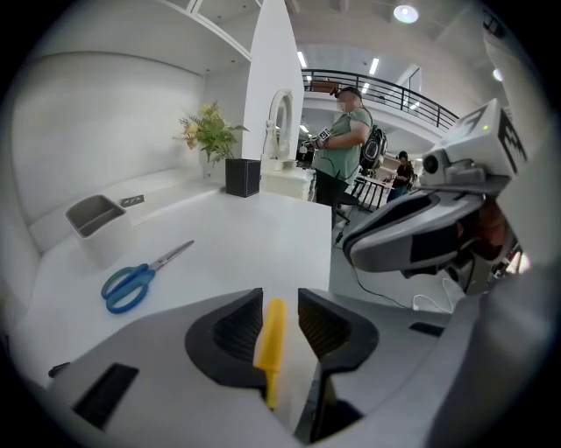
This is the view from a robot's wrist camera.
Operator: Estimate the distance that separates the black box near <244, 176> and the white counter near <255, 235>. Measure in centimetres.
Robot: Approximately 23.7 centimetres
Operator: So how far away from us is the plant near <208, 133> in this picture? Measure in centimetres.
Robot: Approximately 28.8 centimetres
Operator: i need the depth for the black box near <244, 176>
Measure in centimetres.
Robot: Approximately 39.4 centimetres
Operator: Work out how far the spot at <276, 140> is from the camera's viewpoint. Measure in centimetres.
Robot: Approximately 116.0 centimetres
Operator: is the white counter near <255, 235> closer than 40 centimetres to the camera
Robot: Yes
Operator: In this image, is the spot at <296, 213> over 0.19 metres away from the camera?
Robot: Yes
